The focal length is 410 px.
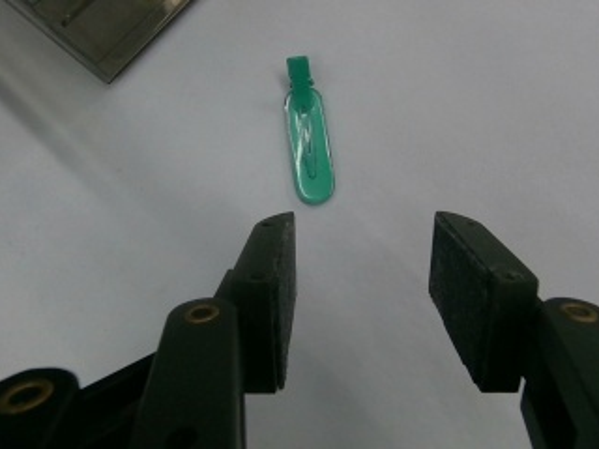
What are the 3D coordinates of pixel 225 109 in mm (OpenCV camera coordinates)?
(-28, -45, 160)

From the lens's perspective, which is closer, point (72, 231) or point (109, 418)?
point (109, 418)

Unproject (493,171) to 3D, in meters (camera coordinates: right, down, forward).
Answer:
(0.074, -0.020, 0.150)

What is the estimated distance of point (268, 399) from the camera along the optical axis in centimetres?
14.9

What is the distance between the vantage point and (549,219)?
0.480 feet

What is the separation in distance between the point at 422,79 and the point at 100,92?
0.126 metres

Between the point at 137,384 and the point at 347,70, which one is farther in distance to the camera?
the point at 347,70

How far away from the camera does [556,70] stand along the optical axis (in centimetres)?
15.1

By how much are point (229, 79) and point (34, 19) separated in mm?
62

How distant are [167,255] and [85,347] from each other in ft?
0.148

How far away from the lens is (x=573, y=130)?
0.148 m

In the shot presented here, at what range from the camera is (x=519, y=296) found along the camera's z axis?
7.0 centimetres

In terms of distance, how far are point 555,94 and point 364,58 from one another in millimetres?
76

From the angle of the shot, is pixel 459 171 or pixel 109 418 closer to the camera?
pixel 109 418

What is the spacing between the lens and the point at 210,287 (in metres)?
0.155

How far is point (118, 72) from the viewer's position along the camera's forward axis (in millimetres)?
161

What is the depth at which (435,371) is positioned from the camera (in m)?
0.145

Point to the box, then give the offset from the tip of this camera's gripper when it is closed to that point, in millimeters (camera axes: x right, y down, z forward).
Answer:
[100, 28], offset (-84, -74, 30)
